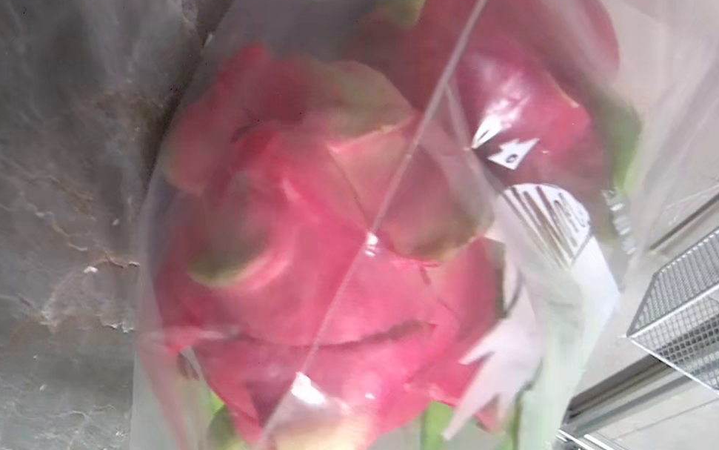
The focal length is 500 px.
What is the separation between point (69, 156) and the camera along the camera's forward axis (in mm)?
101

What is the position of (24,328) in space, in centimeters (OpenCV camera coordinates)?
(-8.4, 2.5, 10.8)

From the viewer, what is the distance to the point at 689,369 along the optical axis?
24.53 inches

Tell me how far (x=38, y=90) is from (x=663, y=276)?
690mm

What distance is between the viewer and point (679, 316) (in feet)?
2.124

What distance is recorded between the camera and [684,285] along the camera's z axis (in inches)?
23.38

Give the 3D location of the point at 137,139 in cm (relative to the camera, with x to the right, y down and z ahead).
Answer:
(-5.8, -2.2, 12.3)

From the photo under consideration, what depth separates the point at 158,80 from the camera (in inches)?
4.77

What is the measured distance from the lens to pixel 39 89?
87 mm

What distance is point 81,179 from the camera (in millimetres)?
108

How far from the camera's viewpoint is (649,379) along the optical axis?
0.829 meters

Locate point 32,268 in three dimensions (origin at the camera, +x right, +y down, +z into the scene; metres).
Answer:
(-0.077, 0.010, 0.103)

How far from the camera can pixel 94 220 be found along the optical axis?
0.390 feet
